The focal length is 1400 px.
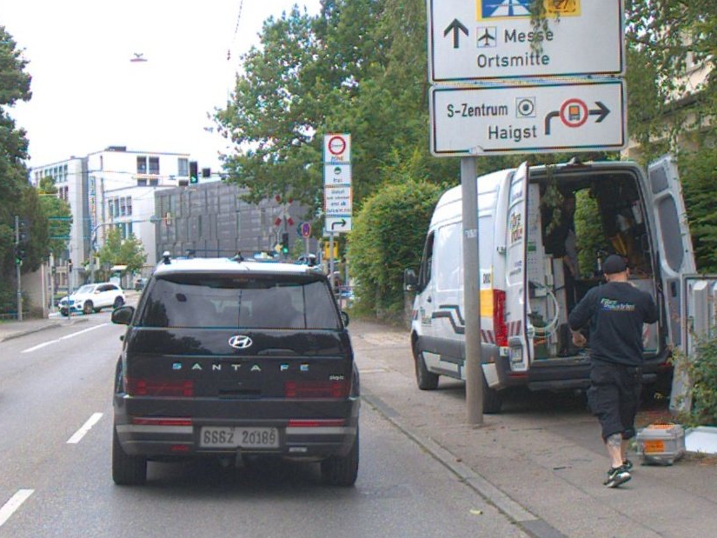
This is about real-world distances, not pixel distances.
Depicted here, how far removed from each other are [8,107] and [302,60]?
1180 cm

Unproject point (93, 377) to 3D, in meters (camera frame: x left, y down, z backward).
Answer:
(4.22, 1.65, -22.10)

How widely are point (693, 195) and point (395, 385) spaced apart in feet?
22.0

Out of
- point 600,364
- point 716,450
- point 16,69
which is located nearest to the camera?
point 600,364

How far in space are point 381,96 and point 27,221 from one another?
778 inches

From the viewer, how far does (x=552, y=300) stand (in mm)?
15382

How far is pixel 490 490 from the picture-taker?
1053 centimetres

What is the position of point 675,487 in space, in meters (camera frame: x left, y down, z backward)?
(-2.27, 1.50, -10.28)

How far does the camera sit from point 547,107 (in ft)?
48.3

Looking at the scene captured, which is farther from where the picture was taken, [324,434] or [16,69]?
[16,69]

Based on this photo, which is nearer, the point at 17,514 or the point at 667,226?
the point at 17,514

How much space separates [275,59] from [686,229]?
1580 inches

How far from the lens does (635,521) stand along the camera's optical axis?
357 inches

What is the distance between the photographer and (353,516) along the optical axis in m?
9.48

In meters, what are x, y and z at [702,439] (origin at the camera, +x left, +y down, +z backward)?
(-2.89, 1.36, -12.05)

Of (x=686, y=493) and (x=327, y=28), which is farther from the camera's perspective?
(x=327, y=28)

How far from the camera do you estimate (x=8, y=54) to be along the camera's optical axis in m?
50.5

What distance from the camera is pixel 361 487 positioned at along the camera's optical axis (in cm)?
1070

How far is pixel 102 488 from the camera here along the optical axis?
10.6 meters

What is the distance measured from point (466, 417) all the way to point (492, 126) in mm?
3074

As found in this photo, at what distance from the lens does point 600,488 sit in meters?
10.3

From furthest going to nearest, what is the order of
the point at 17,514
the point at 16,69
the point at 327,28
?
1. the point at 327,28
2. the point at 16,69
3. the point at 17,514

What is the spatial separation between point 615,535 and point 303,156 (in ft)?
133
